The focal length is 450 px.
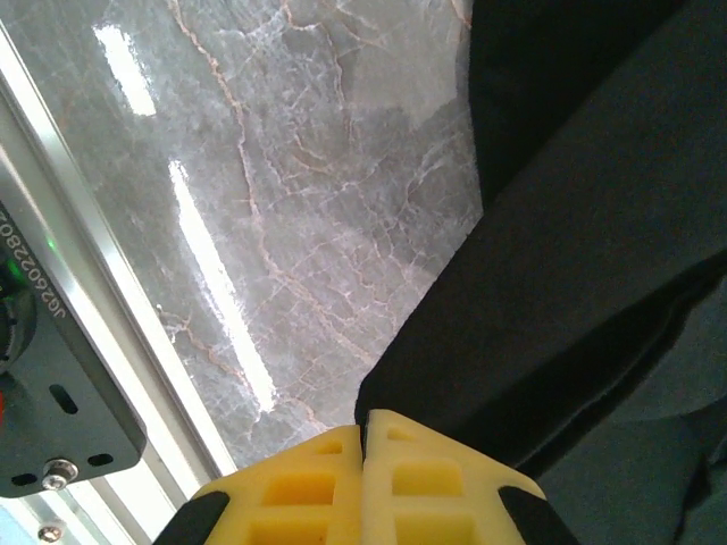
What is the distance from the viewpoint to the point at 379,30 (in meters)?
0.142

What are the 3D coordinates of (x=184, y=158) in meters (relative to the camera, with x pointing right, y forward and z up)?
(-0.060, 0.153, 0.040)

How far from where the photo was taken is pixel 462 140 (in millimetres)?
159

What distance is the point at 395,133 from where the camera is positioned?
156mm

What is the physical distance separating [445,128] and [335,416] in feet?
0.441

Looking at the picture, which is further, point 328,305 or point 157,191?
point 328,305

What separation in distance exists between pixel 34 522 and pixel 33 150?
0.182 m

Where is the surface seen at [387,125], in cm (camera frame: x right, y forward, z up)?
(1.0, 15.5, 5.1)

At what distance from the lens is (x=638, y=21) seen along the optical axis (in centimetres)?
14.1

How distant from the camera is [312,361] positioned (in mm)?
194

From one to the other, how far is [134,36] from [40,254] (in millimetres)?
85

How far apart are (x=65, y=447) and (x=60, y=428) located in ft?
0.035

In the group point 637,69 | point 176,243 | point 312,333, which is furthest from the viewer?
point 312,333

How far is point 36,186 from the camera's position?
5.98 inches

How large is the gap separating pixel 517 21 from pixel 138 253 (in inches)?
6.06

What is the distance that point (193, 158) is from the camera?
0.502ft

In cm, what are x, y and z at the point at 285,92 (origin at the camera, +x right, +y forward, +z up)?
(-2.4, 14.7, 6.0)

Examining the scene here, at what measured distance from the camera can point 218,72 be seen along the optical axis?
143 mm

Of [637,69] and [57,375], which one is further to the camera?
[57,375]

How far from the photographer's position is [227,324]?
0.182 meters

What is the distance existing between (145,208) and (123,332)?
54 millimetres

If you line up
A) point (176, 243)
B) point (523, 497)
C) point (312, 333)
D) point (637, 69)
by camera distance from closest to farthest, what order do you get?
point (523, 497) < point (637, 69) < point (176, 243) < point (312, 333)

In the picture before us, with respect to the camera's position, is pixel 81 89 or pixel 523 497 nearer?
pixel 523 497
